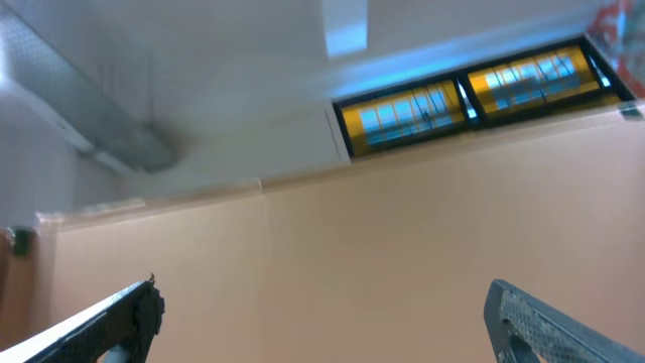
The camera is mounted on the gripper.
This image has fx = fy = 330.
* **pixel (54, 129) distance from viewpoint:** 2.26 metres.
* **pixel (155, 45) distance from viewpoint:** 2.24 metres.
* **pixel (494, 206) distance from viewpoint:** 0.78 metres.
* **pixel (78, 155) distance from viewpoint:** 2.50 metres.
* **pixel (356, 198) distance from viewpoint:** 0.79 metres.
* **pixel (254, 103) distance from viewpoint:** 2.85 metres.
